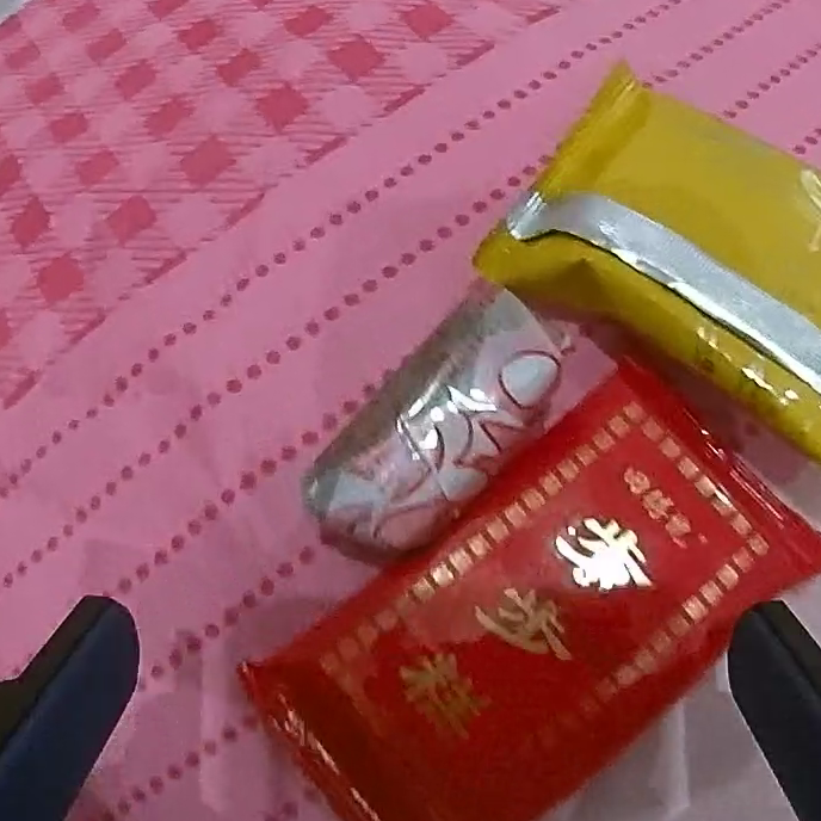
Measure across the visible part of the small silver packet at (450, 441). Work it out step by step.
Physical size ≈ 2.4 cm
Edge pixels: (386, 379), (489, 479)
Apparent size = √((489 − 386)² + (479 − 379)²) = 144 px
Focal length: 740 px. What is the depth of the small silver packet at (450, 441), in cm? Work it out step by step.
Depth = focal length × physical size ÷ apparent size = 740 × 2.4 ÷ 144 = 12.3 cm
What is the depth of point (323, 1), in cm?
20.0
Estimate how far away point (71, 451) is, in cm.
15.9
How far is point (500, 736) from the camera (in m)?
0.119
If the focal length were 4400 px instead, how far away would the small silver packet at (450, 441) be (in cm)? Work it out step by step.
Depth = focal length × physical size ÷ apparent size = 4400 × 2.4 ÷ 144 = 73.3 cm
